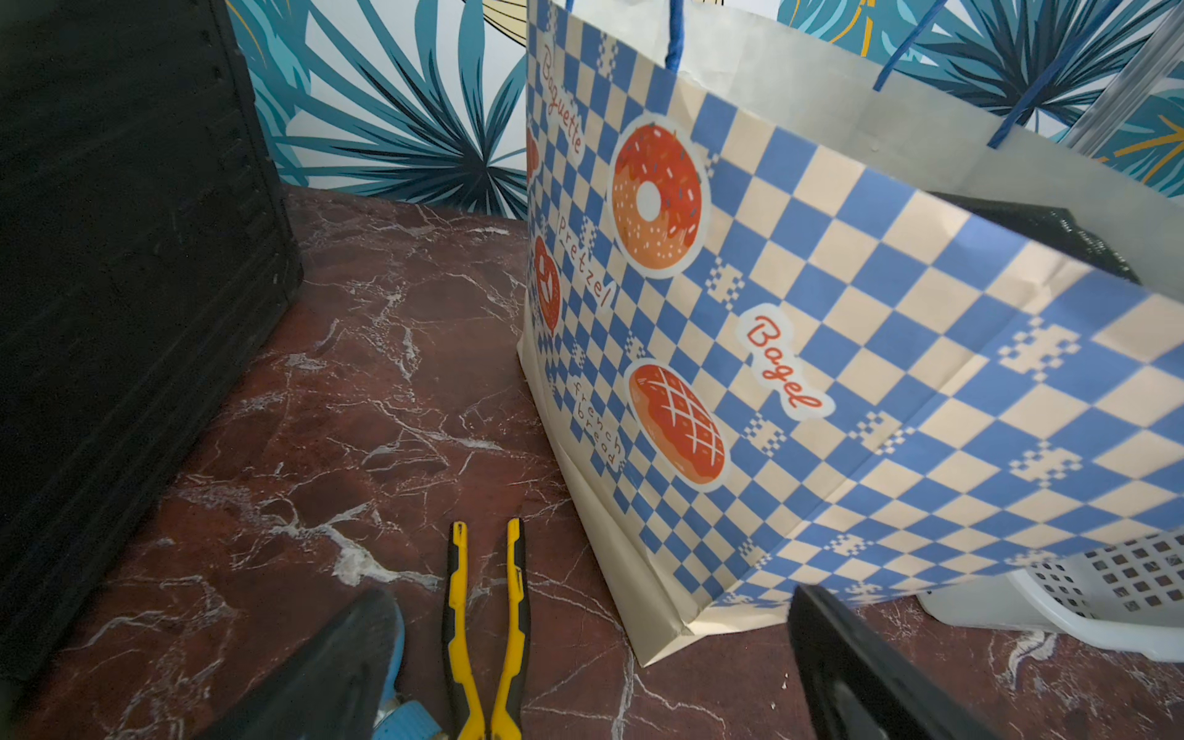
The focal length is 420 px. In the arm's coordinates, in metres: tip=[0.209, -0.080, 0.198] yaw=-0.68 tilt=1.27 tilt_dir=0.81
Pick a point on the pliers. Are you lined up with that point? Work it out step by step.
Pliers: at (518, 615)
Where the gripper would land, going straight down: (506, 723)
Offset right in the picture ≈ 0.002 m
Offset up in the picture ≈ 0.050 m
Picture right, in the arm's axes = (cos(yaw), sin(yaw)) = (cos(-0.68), sin(-0.68)) = (0.778, -0.629)
Picture up, in the arm's axes = (-sin(yaw), cos(yaw)) = (0.629, 0.778)
Move = offset right · picture right + offset up · picture up = 0.002 · (0.778, -0.629) + 0.050 · (0.629, 0.778) = (0.033, 0.038) m
Target = tip + move = (0.209, -0.080) + (0.033, 0.038) = (0.242, -0.042) m
Distance to move = √(0.033² + 0.038²) = 0.050 m
Lined up (within 0.02 m)? 0.050 ≥ 0.02, so no
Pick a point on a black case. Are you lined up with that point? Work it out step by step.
Black case: at (129, 256)
Where the gripper would land, going straight down: (506, 723)
Offset right in the picture ≈ -0.232 m
Offset up in the picture ≈ 0.162 m
Picture right, in the arm's axes = (cos(yaw), sin(yaw)) = (cos(-0.68), sin(-0.68)) = (0.778, -0.629)
Picture up, in the arm's axes = (-sin(yaw), cos(yaw)) = (0.629, 0.778)
Move = offset right · picture right + offset up · picture up = -0.232 · (0.778, -0.629) + 0.162 · (0.629, 0.778) = (-0.079, 0.272) m
Target = tip + move = (0.209, -0.080) + (-0.079, 0.272) = (0.130, 0.192) m
Distance to move = √((-0.079)² + 0.272²) = 0.283 m
Lined up (within 0.02 m)? 0.283 ≥ 0.02, so no
